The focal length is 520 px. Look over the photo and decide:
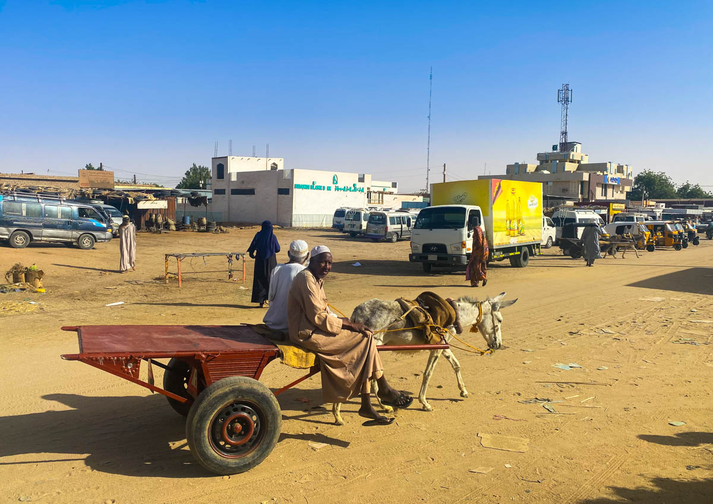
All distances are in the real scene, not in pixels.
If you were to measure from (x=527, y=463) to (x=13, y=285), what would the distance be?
42.6ft

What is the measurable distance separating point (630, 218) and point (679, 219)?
11204 mm

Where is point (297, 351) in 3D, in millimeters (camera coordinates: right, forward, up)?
(-531, 4652, -896)

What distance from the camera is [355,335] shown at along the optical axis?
4.88m

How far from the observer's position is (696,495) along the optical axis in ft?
13.0

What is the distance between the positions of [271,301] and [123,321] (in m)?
5.64

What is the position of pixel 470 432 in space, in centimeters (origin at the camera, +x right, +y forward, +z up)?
(113, 513, -179)

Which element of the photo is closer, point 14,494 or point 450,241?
point 14,494

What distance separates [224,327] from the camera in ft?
17.3

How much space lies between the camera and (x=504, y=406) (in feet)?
19.1

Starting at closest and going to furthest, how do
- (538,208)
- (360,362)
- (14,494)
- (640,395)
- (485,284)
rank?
(14,494), (360,362), (640,395), (485,284), (538,208)

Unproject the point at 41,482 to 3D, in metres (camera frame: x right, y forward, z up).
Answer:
(-2.41, 3.97, -1.77)

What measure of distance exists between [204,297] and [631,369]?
375 inches

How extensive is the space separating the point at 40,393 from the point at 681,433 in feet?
22.5

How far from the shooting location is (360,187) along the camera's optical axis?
4766 cm

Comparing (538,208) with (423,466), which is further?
(538,208)

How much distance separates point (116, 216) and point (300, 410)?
27.1m

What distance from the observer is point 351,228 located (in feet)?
115

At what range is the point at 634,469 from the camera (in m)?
4.41

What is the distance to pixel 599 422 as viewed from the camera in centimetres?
540

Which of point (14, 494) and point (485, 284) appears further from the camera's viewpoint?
point (485, 284)

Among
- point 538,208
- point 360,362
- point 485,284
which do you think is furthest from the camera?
point 538,208

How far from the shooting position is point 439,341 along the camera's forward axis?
19.1 ft
